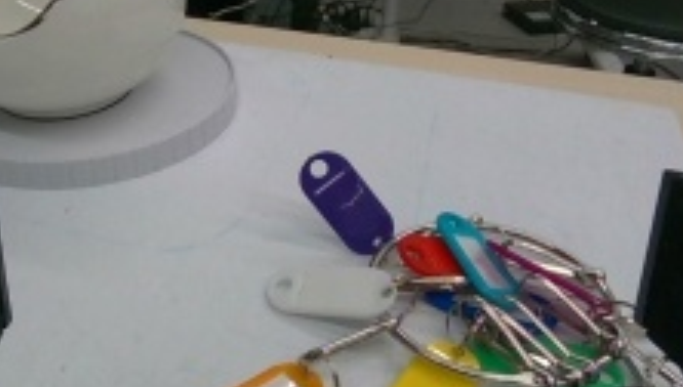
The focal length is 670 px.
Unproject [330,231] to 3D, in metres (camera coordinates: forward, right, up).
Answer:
(0.284, -0.006, -0.016)

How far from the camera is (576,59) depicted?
2.010m

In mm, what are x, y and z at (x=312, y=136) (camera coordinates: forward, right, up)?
(345, -16, 29)

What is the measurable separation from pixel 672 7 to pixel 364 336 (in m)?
1.046

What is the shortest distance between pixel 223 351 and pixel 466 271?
9.1 centimetres

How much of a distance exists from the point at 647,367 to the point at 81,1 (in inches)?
9.74

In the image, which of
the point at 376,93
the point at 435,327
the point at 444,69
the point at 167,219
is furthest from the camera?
the point at 444,69

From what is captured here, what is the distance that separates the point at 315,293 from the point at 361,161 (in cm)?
10.1

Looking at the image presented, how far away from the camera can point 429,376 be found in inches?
8.79

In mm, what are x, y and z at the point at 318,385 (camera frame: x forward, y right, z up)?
(216, -8, -61)

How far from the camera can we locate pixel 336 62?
0.421m

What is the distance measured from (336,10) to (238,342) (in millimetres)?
1986

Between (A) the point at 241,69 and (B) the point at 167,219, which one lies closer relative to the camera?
(B) the point at 167,219

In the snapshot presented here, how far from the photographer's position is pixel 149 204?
0.289 m

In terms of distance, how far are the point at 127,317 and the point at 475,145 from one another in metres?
0.196

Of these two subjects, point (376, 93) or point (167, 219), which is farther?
point (376, 93)

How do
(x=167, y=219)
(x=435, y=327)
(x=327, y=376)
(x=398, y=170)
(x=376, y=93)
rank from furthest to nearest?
(x=376, y=93) → (x=398, y=170) → (x=167, y=219) → (x=435, y=327) → (x=327, y=376)

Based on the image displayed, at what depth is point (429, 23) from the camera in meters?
2.202

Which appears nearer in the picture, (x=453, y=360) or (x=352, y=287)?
(x=453, y=360)

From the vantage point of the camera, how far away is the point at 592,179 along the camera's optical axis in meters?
0.332

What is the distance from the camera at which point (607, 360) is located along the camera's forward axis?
23.1 centimetres

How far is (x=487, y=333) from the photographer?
0.768 ft

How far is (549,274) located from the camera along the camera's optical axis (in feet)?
0.827
